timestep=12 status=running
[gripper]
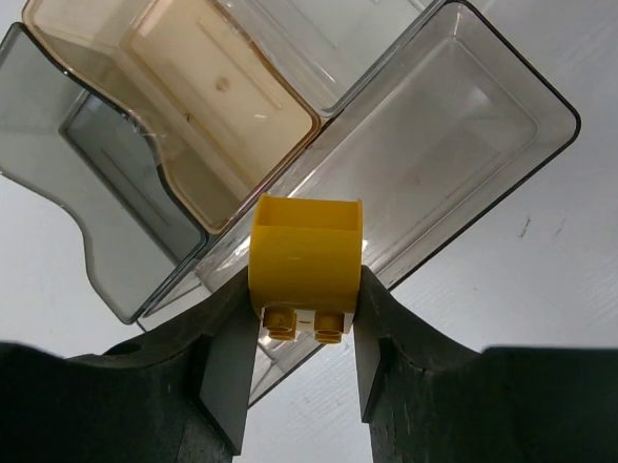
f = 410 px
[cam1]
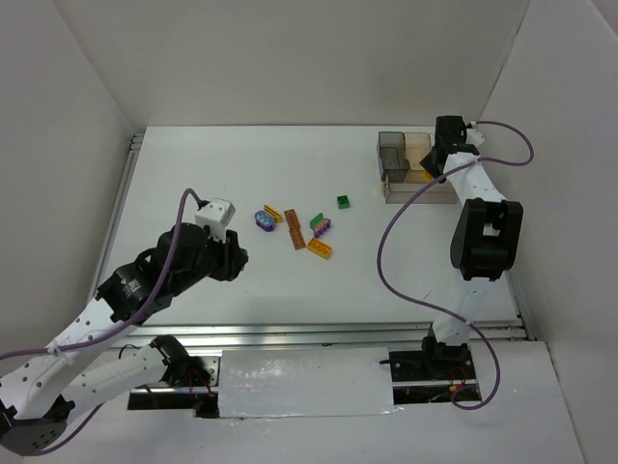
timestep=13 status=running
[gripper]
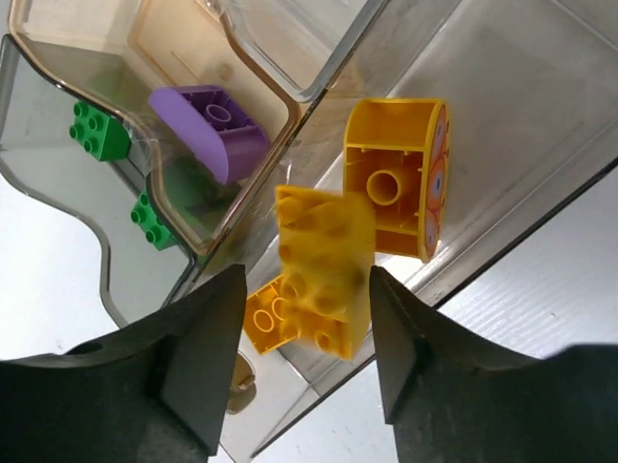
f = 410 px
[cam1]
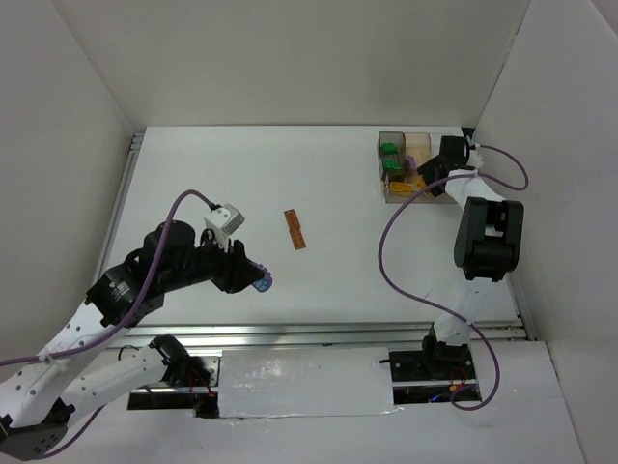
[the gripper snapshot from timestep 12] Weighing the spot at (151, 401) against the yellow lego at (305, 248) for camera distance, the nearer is the spot at (151, 401).
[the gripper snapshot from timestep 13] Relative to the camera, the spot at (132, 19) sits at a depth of 24.4 cm.
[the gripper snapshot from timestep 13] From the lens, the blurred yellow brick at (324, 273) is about 14.2 cm away.
